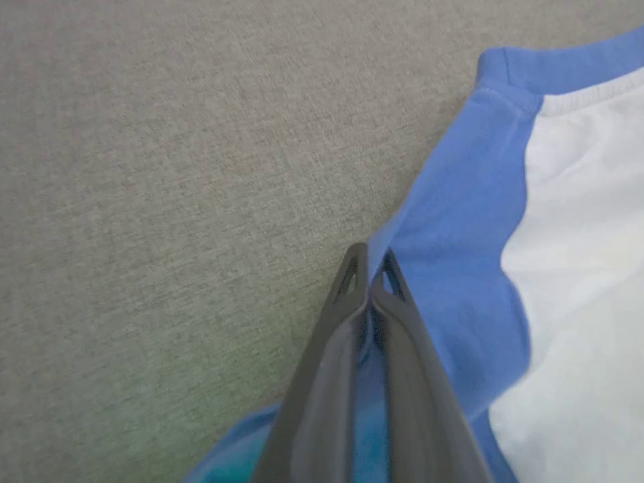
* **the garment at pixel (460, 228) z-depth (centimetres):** 11.6
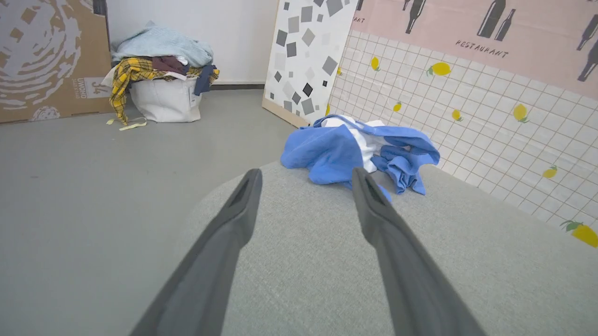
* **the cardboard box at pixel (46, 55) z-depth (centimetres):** 82.6
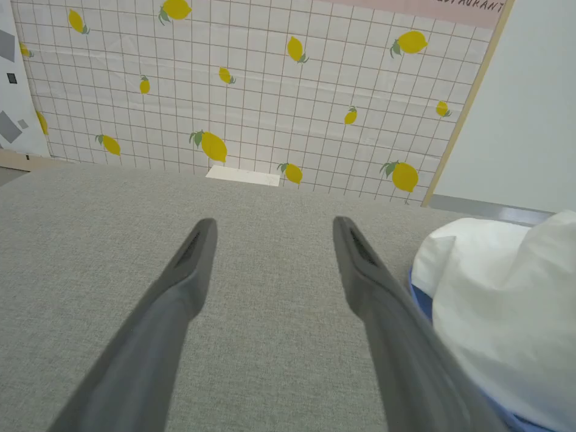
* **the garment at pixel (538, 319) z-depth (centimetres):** 17.4
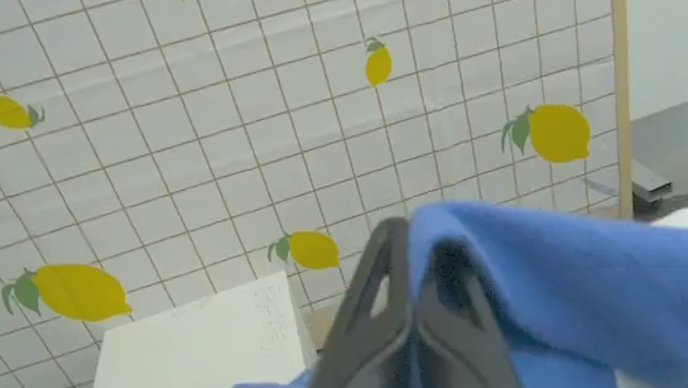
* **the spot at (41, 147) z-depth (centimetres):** 62.0
